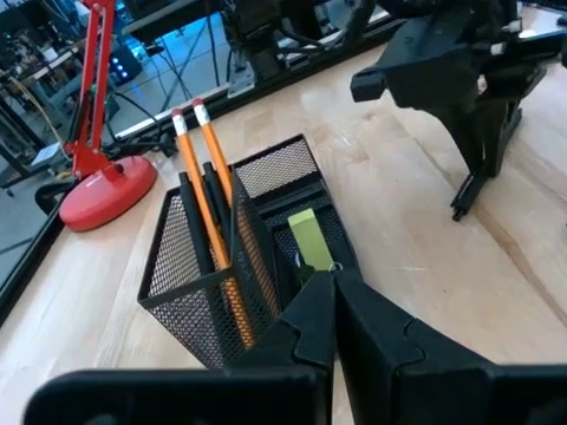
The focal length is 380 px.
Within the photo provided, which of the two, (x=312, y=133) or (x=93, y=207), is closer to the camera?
(x=312, y=133)

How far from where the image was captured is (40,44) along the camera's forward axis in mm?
3650

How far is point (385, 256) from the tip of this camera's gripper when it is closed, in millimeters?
178

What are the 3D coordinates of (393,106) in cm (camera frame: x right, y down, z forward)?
(12.6, -12.1, 43.5)

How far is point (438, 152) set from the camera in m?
0.338

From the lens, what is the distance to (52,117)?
376.1 centimetres

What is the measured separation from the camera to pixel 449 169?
31.6 cm

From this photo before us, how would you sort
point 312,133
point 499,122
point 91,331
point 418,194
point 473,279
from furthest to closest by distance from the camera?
point 312,133, point 91,331, point 418,194, point 499,122, point 473,279

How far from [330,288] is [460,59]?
0.572 feet

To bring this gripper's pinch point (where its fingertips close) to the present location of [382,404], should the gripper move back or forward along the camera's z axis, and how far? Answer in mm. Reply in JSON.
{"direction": "back", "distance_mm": 43}

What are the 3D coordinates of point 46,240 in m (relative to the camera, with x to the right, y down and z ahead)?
(-0.326, 0.038, 0.533)

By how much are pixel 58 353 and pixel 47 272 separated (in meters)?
0.166

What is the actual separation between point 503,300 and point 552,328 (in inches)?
1.08

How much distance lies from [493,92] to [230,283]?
20.7cm

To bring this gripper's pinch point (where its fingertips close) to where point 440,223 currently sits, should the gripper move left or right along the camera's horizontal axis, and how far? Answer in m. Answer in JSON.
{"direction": "right", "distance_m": 0.102}

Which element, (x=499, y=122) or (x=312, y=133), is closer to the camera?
(x=499, y=122)

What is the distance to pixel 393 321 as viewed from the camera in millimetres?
72

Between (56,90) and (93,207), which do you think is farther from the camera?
(56,90)

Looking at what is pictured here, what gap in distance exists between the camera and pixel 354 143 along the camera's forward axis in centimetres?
40.8

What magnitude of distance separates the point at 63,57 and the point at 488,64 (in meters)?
4.391

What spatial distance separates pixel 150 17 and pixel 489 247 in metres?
1.135

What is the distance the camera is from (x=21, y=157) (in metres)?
3.739

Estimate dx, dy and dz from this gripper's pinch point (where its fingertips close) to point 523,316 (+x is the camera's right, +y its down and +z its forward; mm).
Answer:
(119, 37, 95)

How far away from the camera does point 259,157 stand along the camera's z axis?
0.364 m

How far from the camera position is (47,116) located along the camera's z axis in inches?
145.50

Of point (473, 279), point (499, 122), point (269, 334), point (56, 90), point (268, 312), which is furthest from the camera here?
point (56, 90)

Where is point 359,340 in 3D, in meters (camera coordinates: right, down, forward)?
(0.016, 0.026, 0.078)
